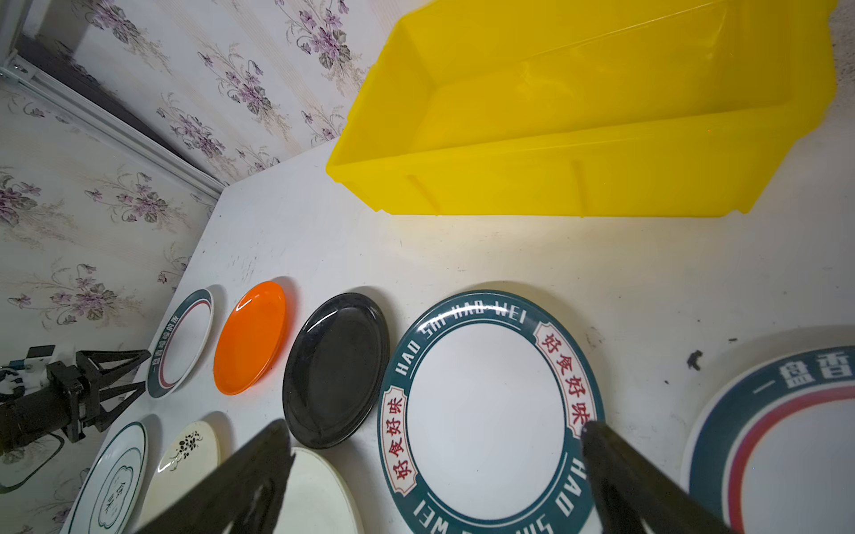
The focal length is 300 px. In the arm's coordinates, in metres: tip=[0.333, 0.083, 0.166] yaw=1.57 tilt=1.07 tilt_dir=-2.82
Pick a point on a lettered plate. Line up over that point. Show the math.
Lettered plate: at (491, 394)
Going straight down, the gripper lands at: (537, 441)
Offset right in the picture ≈ -0.031 m
Offset up in the picture ≈ 0.031 m
Picture right, in the arm's axes = (cos(yaw), sin(yaw)) = (cos(1.57), sin(1.57)) = (0.001, 1.000)
Picture up, in the arm's axes = (-sin(yaw), cos(yaw)) = (-1.000, 0.001)
Move = offset right × picture right + offset up × picture up = -0.031 × (0.001, 1.000) + 0.031 × (-1.000, 0.001) = (-0.031, -0.031) m
Goal = tip + move = (0.333, 0.083) + (-0.031, -0.031) = (0.302, 0.052) m
Distance to move = √((-0.031)² + (-0.031)²) = 0.044 m
Lined up already (within 0.02 m)? 0.044 ≥ 0.02, so no
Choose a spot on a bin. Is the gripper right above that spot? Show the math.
Bin: at (535, 106)
Going straight down, the gripper lands at: (537, 441)
Offset right in the picture ≈ 0.053 m
Offset up in the picture ≈ 0.310 m
Picture right, in the arm's axes = (cos(yaw), sin(yaw)) = (cos(1.57), sin(1.57)) = (0.001, 1.000)
Picture up, in the arm's axes = (-sin(yaw), cos(yaw)) = (-1.000, 0.001)
Move = offset right × picture right + offset up × picture up = 0.053 × (0.001, 1.000) + 0.310 × (-1.000, 0.001) = (-0.310, 0.053) m
Goal = tip + move = (0.333, 0.083) + (-0.310, 0.053) = (0.023, 0.136) m
Distance to move = √((-0.310)² + 0.053²) = 0.314 m
Lined up (within 0.02 m)? 0.314 ≥ 0.02, so no
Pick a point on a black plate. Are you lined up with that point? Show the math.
Black plate: at (339, 351)
Going straight down, the gripper lands at: (537, 441)
Offset right in the picture ≈ -0.203 m
Offset up in the picture ≈ 0.085 m
Picture right, in the arm's axes = (cos(yaw), sin(yaw)) = (cos(1.57), sin(1.57)) = (0.001, 1.000)
Picture up, in the arm's axes = (-sin(yaw), cos(yaw)) = (-1.000, 0.001)
Move = offset right × picture right + offset up × picture up = -0.203 × (0.001, 1.000) + 0.085 × (-1.000, 0.001) = (-0.085, -0.203) m
Goal = tip + move = (0.333, 0.083) + (-0.085, -0.203) = (0.248, -0.120) m
Distance to move = √((-0.085)² + (-0.203)²) = 0.220 m
Lined up (within 0.02 m)? 0.220 ≥ 0.02, so no
